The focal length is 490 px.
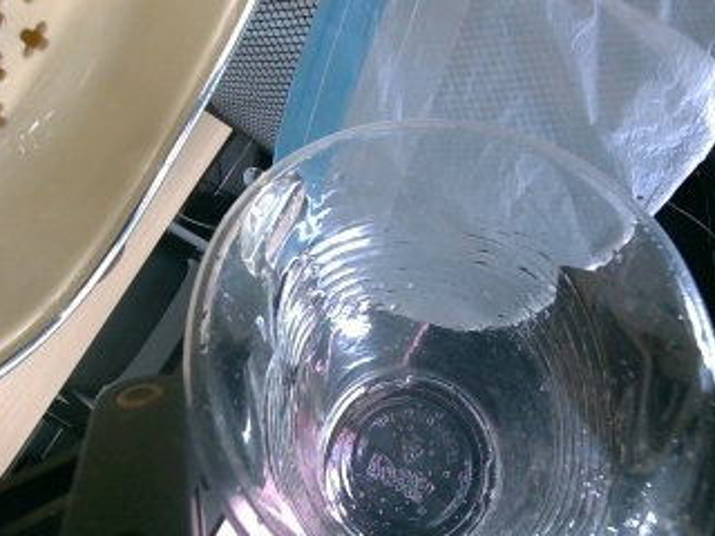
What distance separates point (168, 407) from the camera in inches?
2.74

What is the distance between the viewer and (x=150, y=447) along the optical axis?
2.46 inches

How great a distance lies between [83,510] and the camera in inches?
2.11

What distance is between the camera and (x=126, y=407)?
0.227ft

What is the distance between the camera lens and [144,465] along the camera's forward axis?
0.196ft

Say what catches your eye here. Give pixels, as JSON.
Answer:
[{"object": "cream dish", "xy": [32, 190]}, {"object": "cup", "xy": [456, 336]}]
